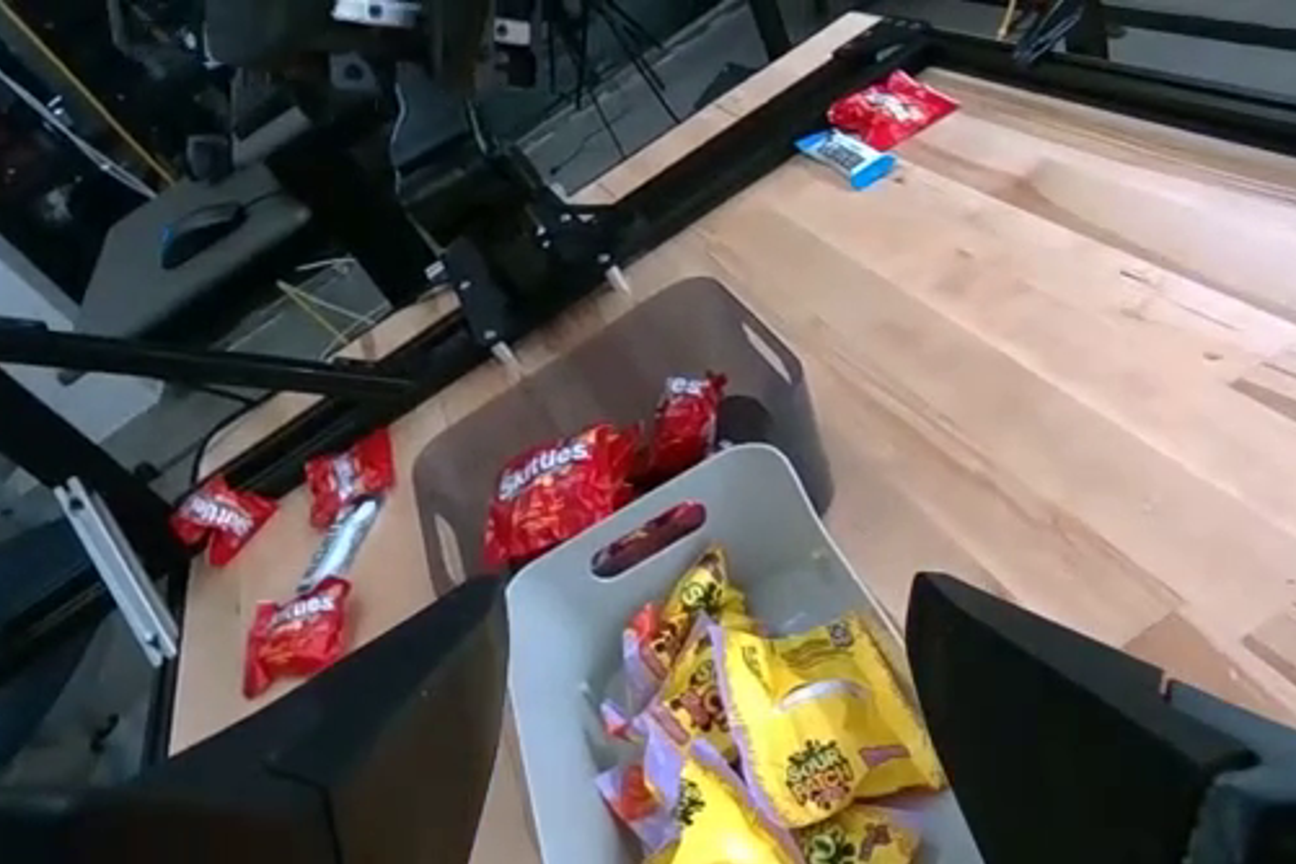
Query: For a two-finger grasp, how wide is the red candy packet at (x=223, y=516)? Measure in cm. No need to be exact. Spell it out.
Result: six centimetres
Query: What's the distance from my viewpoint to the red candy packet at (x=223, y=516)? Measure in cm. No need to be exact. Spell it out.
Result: sixty-four centimetres
